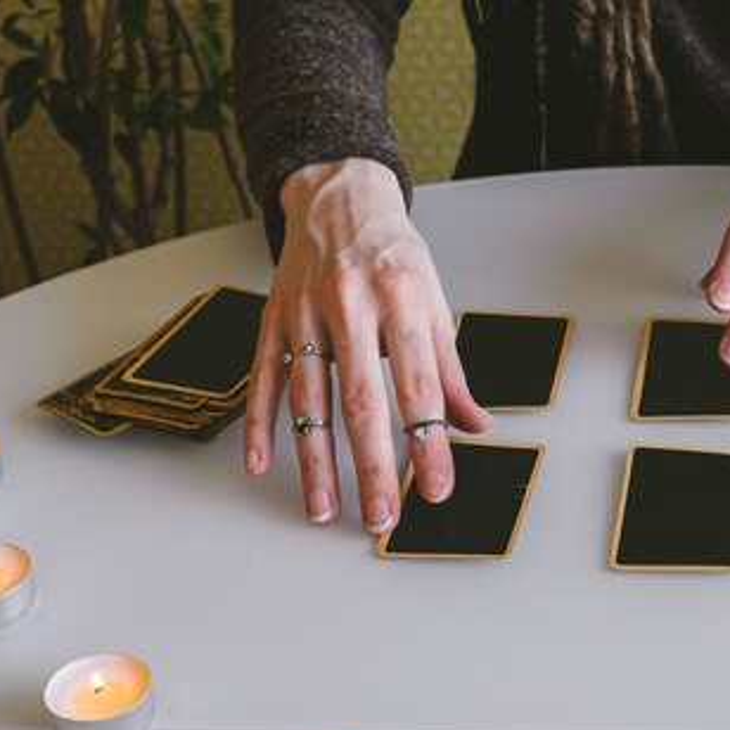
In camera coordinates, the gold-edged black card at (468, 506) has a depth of 101.4 centimeters.
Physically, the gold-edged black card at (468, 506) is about 7.5 centimeters in length.
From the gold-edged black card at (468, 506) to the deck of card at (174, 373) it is 16.1 centimeters.
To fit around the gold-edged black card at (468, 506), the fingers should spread 5.2 centimeters.
